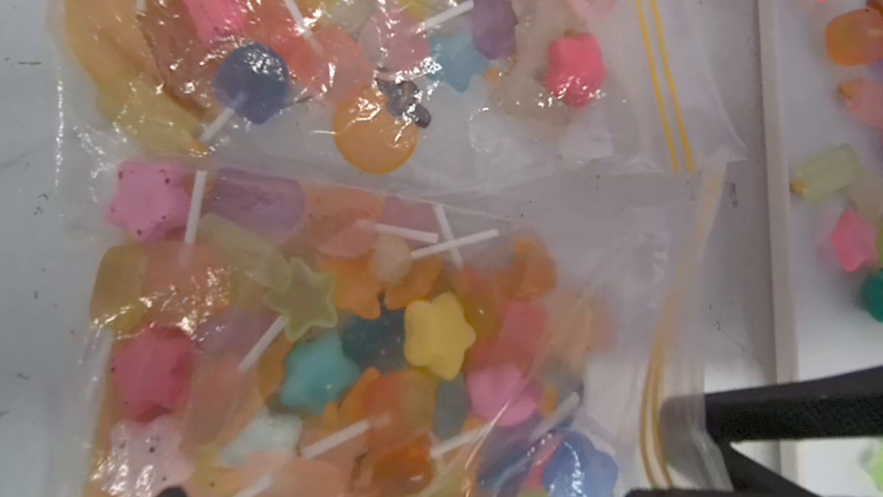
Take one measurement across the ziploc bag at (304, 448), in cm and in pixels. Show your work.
Real span: about 15.9 cm
Edges: (91, 429), (631, 478)
Span in the image = sqrt((631 - 91)^2 + (478 - 429)^2) = 542 px
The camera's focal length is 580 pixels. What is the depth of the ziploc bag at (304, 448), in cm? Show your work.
Distance = focal length * real span / span in the image = 580 * 15.9 / 542 = 17.0 cm
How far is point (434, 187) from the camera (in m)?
0.193
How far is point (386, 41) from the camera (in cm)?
18.9
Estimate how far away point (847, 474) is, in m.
0.214
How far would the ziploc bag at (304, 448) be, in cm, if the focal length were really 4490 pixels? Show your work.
Distance = focal length * real span / span in the image = 4490 * 15.9 / 542 = 131.7 cm
